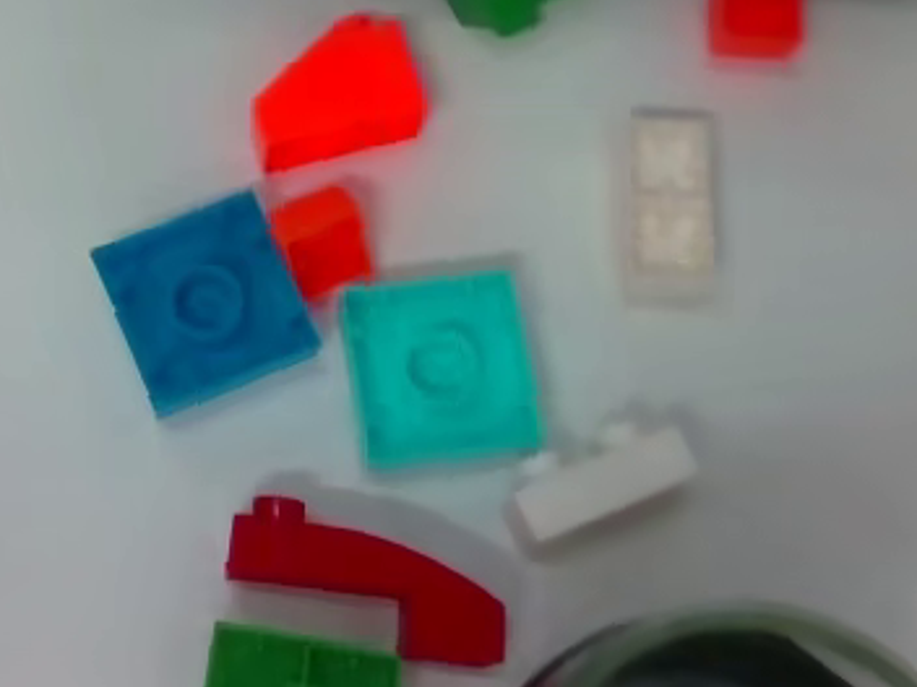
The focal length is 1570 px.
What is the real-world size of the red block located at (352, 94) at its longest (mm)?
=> about 32 mm
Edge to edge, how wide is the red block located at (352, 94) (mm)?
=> about 22 mm
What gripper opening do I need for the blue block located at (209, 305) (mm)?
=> about 32 mm
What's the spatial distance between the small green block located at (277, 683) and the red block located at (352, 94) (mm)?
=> about 106 mm
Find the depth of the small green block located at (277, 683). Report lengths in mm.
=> about 265 mm
